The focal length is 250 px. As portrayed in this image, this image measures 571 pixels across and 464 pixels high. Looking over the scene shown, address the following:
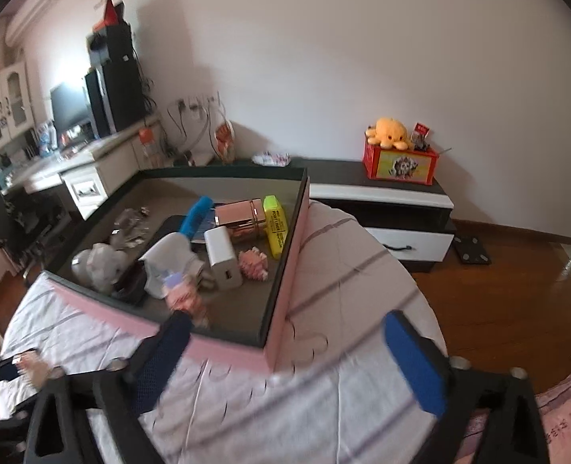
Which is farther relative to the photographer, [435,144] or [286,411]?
[435,144]

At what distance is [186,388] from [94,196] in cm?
109.6

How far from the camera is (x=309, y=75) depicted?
3.236 feet

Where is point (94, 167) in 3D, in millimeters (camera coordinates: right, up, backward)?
(-782, 279, -761)

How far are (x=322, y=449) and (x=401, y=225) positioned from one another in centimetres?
101.4

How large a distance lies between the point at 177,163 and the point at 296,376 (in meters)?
1.209

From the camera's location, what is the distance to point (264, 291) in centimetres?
22.7

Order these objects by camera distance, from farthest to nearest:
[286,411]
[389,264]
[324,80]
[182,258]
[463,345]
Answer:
[324,80] > [463,345] > [389,264] > [182,258] > [286,411]

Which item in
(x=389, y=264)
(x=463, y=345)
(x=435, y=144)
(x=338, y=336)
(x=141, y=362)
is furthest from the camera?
(x=435, y=144)

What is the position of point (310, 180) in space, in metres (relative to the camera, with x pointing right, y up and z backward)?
(0.110, 0.225, -1.051)

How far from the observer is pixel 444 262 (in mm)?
1171

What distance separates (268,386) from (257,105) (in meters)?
1.214

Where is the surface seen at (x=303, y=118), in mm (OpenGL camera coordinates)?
(87, 564, -1128)

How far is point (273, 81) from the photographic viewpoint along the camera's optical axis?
40.30 inches

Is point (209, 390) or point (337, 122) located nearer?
point (209, 390)

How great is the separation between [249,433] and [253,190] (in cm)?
29.0

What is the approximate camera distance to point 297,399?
0.489 feet

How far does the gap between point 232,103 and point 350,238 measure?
3.659ft

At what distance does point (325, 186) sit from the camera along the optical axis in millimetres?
1008

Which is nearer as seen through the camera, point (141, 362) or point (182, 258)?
point (141, 362)

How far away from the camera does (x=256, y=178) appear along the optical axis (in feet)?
1.079

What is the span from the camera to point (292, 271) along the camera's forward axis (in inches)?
8.68

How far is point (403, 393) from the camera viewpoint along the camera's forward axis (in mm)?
141
